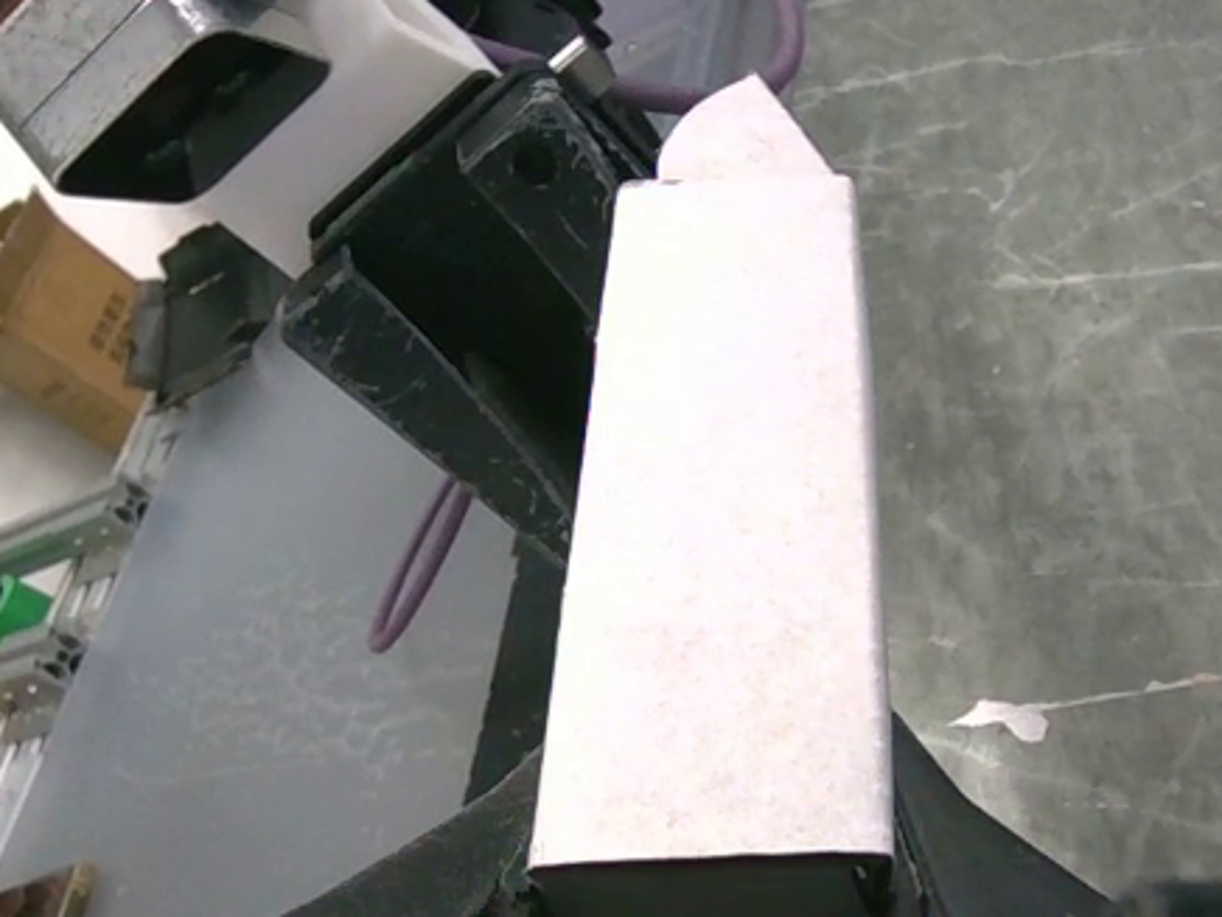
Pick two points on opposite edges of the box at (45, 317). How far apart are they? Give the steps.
Physical span ≈ 35.3 cm
Edges: (13, 389), (82, 239)
Apparent span = √((82 - 13)² + (389 - 239)²) = 165 px
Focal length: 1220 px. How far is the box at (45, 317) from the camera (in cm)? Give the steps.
Distance from the camera = focal length · physical span / apparent span = 1220 · 35.3 / 165 = 261.0 cm
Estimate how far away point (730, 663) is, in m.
0.094
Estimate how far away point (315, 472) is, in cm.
73.0
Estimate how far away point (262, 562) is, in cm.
71.0
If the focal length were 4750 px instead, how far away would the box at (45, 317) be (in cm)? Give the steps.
Distance from the camera = focal length · physical span / apparent span = 4750 · 35.3 / 165 = 1016.2 cm
